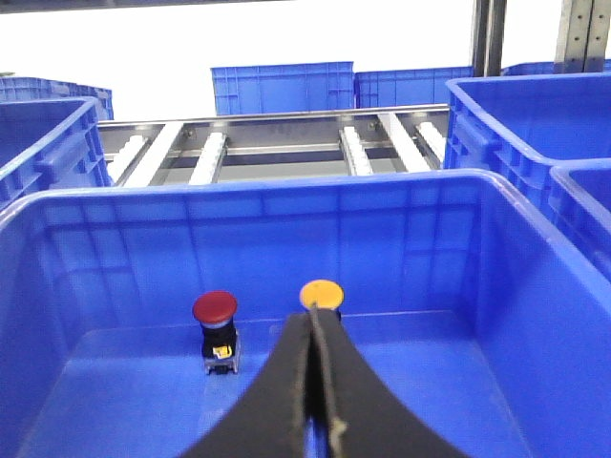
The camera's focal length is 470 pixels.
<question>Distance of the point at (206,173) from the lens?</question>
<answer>88.4 centimetres.</answer>
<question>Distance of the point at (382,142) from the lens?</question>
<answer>109.1 centimetres.</answer>
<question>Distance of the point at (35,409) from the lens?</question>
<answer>40.3 centimetres.</answer>
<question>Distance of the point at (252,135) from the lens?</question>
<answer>109.5 centimetres.</answer>
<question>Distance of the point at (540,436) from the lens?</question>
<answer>34.5 centimetres.</answer>
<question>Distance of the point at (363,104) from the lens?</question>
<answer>180.7 centimetres.</answer>
